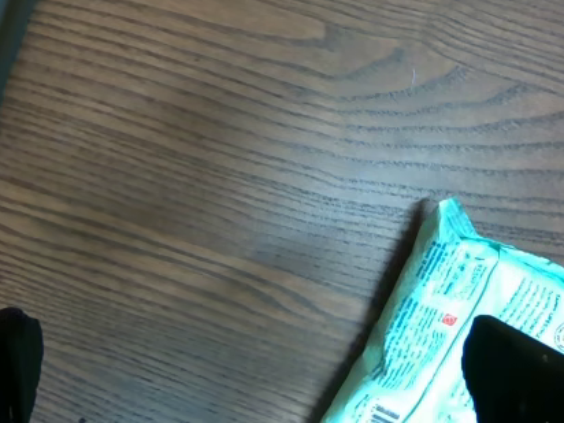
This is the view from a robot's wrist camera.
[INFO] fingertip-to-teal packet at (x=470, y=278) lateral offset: 9.2cm to the right
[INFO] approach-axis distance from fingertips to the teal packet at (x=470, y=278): 7.4cm
